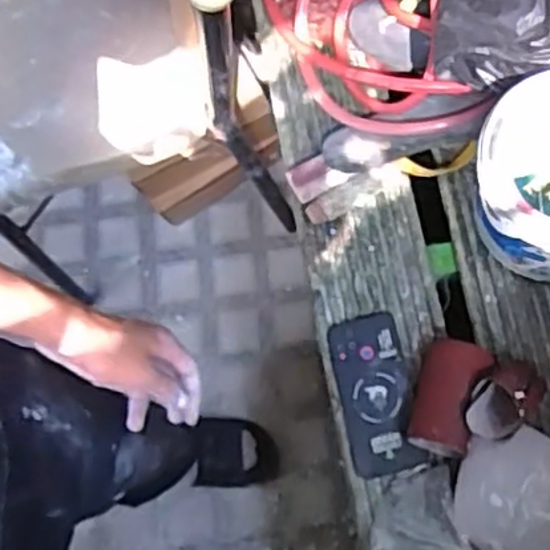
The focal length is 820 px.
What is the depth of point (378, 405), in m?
0.900
